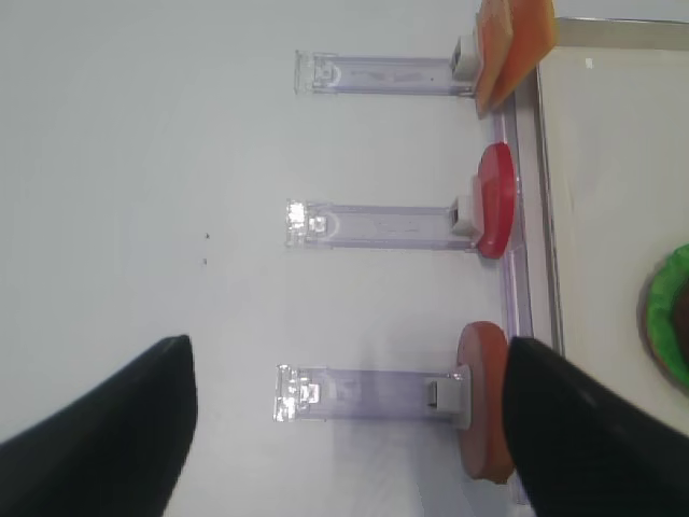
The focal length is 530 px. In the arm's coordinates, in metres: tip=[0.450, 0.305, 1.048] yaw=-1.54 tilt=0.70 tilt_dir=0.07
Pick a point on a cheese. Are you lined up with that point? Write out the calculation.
Cheese: at (515, 39)
Where the gripper would land, going straight down: (356, 396)
Gap right in the image ≈ 0.120 m
Gap up in the image ≈ 0.246 m
Image right, in the arm's axes = (cos(yaw), sin(yaw)) = (cos(-1.54), sin(-1.54)) = (0.031, -1.000)
Image up, in the arm's axes = (-sin(yaw), cos(yaw)) = (1.000, 0.031)
Move = gap right × image right + gap up × image up = 0.120 × (0.031, -1.000) + 0.246 × (1.000, 0.031) = (0.250, -0.112) m
Target = tip + move = (0.450, 0.305) + (0.250, -0.112) = (0.700, 0.193) m
Length of the move = √(0.250² + (-0.112)²) = 0.274 m
Lined up (within 0.02 m)? 0.274 ≥ 0.02, so no
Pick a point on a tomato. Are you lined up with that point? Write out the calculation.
Tomato: at (494, 198)
Where the gripper would land, going straight down: (356, 396)
Gap right in the image ≈ 0.094 m
Gap up in the image ≈ 0.123 m
Image right, in the arm's axes = (cos(yaw), sin(yaw)) = (cos(-1.54), sin(-1.54)) = (0.031, -1.000)
Image up, in the arm's axes = (-sin(yaw), cos(yaw)) = (1.000, 0.031)
Move = gap right × image right + gap up × image up = 0.094 × (0.031, -1.000) + 0.123 × (1.000, 0.031) = (0.126, -0.090) m
Target = tip + move = (0.450, 0.305) + (0.126, -0.090) = (0.576, 0.215) m
Length of the move = √(0.126² + (-0.090)²) = 0.155 m
Lined up (within 0.02 m)? 0.155 ≥ 0.02, so no
